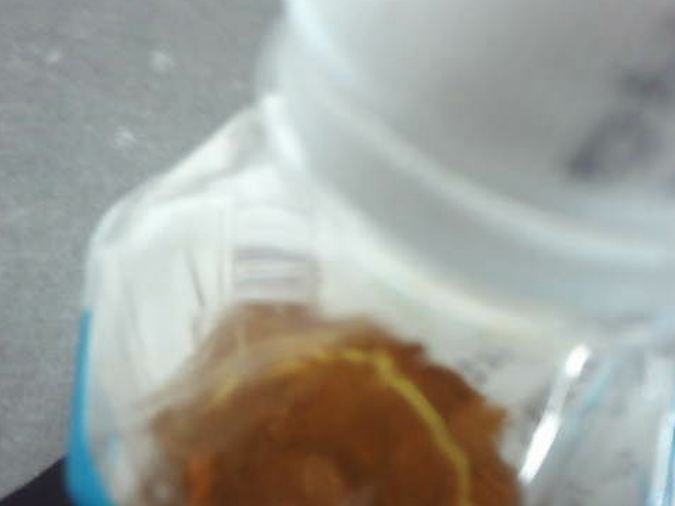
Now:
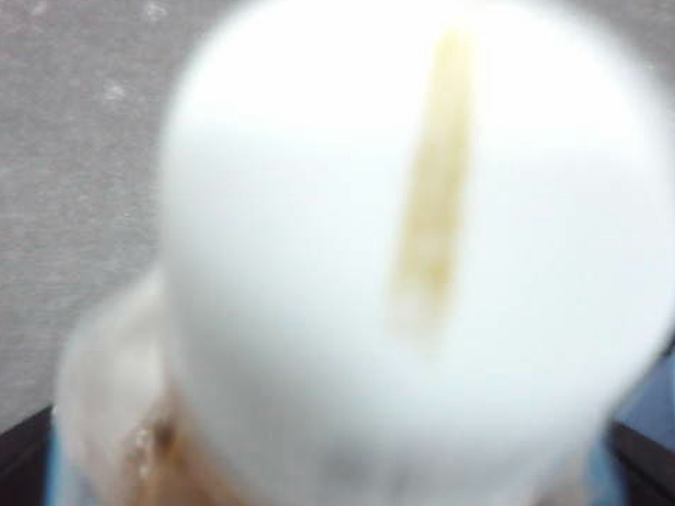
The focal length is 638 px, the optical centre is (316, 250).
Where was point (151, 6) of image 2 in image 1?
[160, 57]
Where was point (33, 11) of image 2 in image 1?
[48, 60]
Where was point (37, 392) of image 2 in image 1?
[48, 427]
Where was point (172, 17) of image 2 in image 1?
[181, 67]
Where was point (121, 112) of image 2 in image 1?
[132, 157]
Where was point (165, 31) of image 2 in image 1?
[174, 81]
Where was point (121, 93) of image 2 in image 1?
[132, 139]
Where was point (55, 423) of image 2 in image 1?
on the gripper
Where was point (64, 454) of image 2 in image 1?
on the gripper
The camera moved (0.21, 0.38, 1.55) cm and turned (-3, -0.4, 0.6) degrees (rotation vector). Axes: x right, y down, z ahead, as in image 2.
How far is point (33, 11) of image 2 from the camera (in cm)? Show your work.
Match in image 1: (48, 60)
Lens distortion: small
Corrected for the turn = (48, 60) rotated by (3, 0.4, -0.6) degrees = (47, 27)
Parallax in y = 27 - 11 = 16 px
Pixels from centre = 27 - 250 = -223 px
Depth = (focal length * move down - pixels from centre * move ahead) / parallax = (638 * 0.38 - (-223) * 1.55) / 16 = (242.44 - (-345.65)) / 16 = 588.09 / 16 = 36.8 cm
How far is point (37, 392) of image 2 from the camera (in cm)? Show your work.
Match in image 1: (48, 427)
Lens distortion: small
Corrected for the turn = (48, 427) rotated by (3, 0.4, -0.6) degrees = (58, 394)
Parallax in x = 58 - 37 = 21 px
Pixels from centre = 58 - 316 = -258 px
Depth = (focal length * move right - pixels from centre * move ahead) / parallax = (638 * 0.21 - (-258) * 1.55) / 21 = (133.98 - (-399.9)) / 21 = 533.88 / 21 = 25.4 cm
